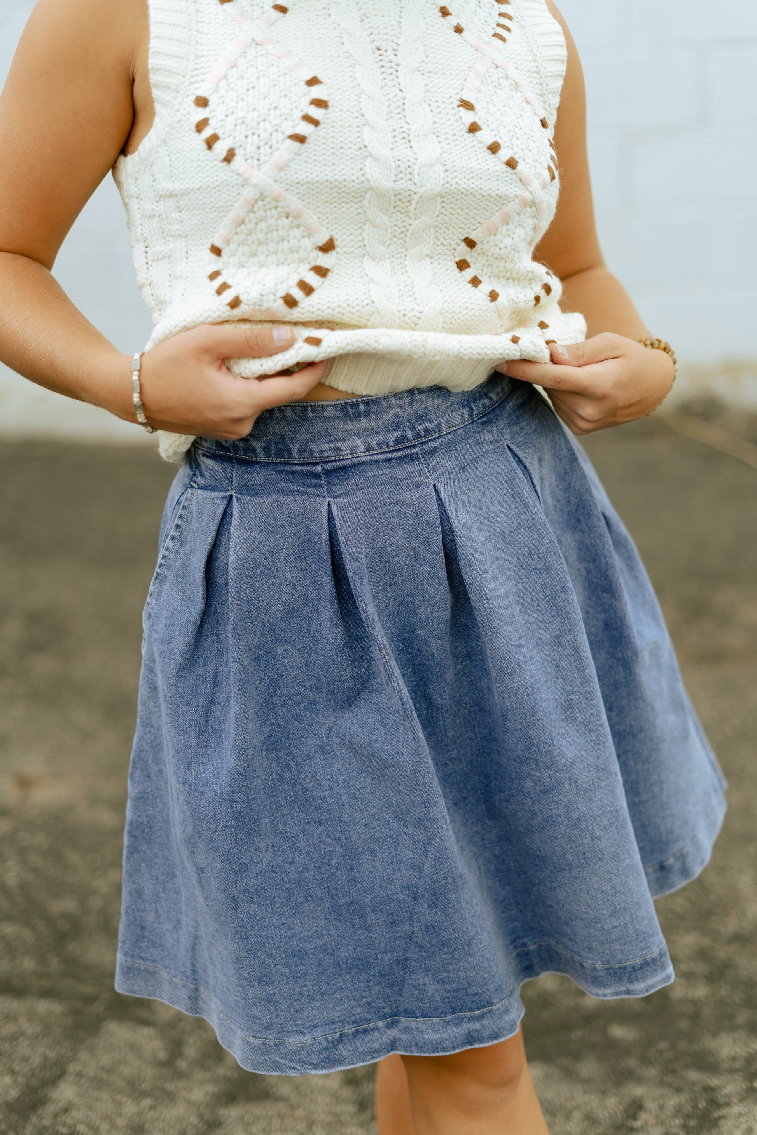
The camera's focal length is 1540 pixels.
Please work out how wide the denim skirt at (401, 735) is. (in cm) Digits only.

47.9

